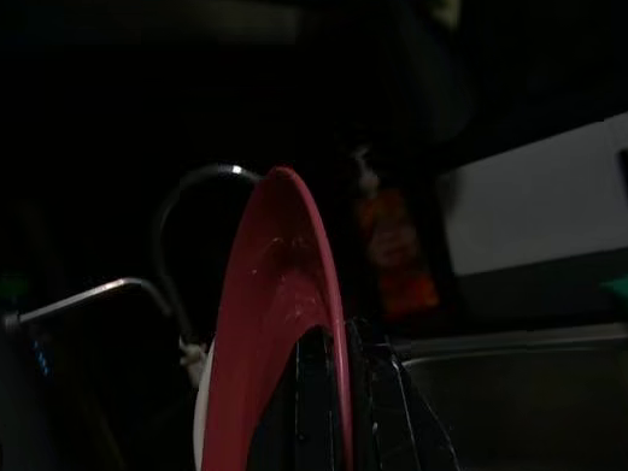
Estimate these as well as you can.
farther of the red plate at x=270, y=318 and pixel x=271, y=449: the red plate at x=270, y=318
pixel x=283, y=446 depth value: 2.8 in
estimated depth of pixel x=116, y=282: 15.7 in
the red plate at x=270, y=318 to pixel x=283, y=446 straight line: 5.5 in
